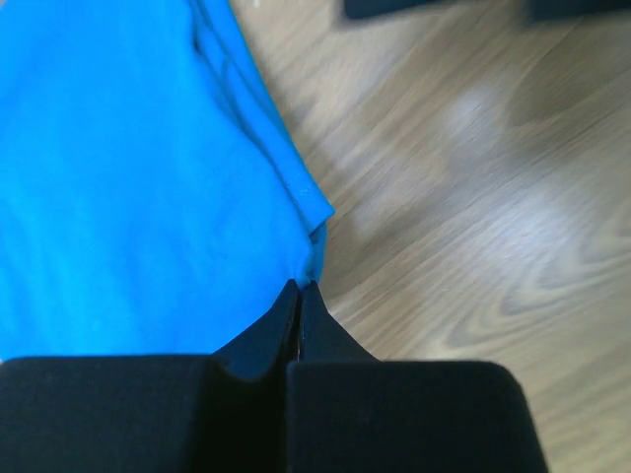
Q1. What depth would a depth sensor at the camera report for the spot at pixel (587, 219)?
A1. About 17.0 cm.

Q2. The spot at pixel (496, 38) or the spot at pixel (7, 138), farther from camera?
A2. The spot at pixel (7, 138).

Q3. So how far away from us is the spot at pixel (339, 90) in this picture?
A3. About 18.2 cm.

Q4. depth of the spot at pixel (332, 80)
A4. About 18.2 cm.

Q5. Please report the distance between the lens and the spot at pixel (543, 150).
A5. About 17.0 cm.

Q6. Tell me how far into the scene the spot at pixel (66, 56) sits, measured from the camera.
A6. About 19.3 cm.

